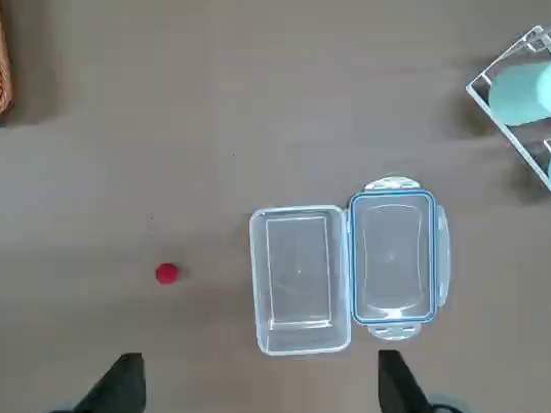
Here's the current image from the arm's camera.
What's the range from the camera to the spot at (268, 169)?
23.5 inches.

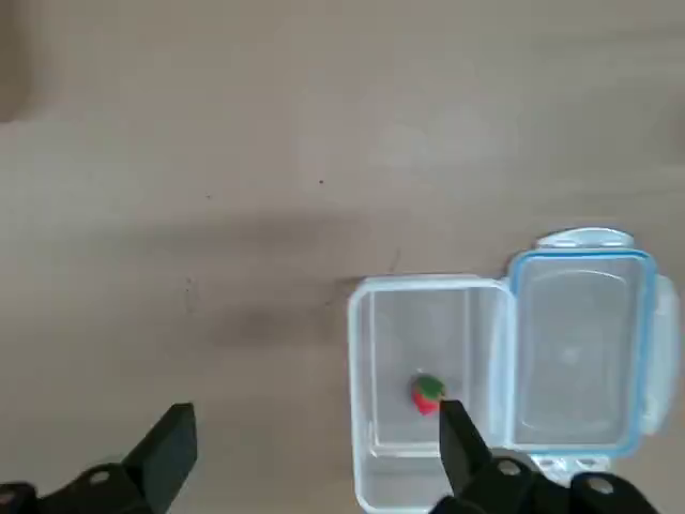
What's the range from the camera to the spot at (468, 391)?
16.1 inches.

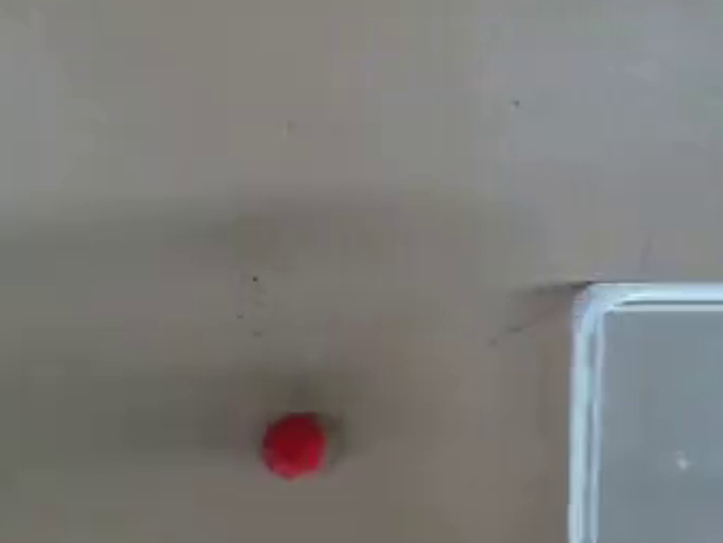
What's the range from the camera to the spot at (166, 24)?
16.2 inches.

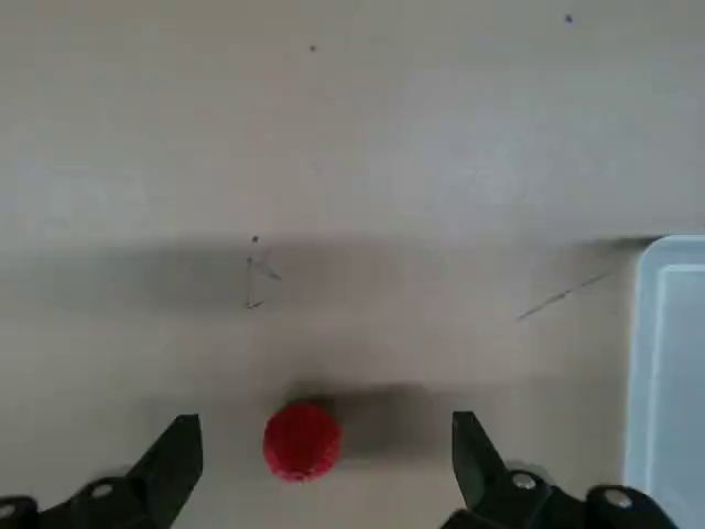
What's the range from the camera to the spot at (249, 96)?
7.0 inches.

